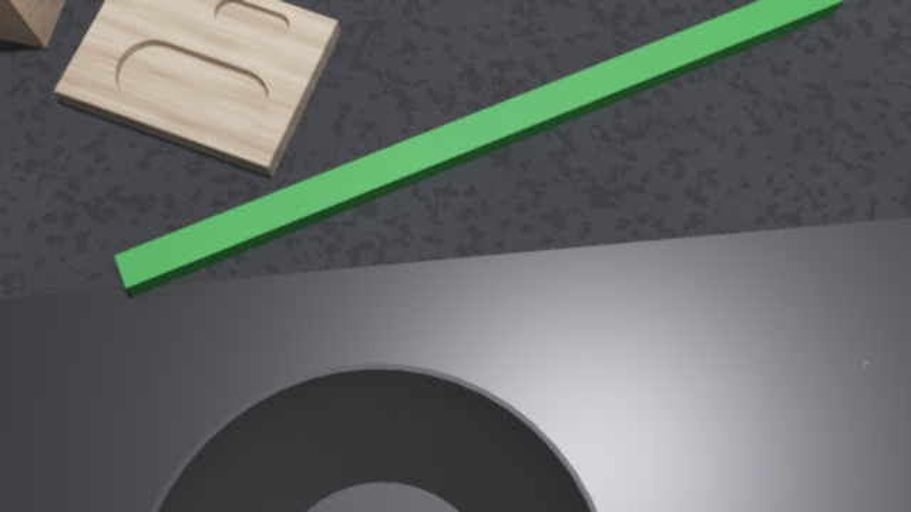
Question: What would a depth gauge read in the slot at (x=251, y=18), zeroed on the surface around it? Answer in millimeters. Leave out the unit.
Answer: 4

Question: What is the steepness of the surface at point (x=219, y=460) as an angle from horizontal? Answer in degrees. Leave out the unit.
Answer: 55

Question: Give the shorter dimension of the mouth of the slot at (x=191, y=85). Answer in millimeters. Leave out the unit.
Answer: 28

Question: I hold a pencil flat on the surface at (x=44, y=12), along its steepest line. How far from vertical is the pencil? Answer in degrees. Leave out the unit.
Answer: 0

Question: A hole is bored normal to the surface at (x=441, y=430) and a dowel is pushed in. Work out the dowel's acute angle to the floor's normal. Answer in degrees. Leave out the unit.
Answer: 49

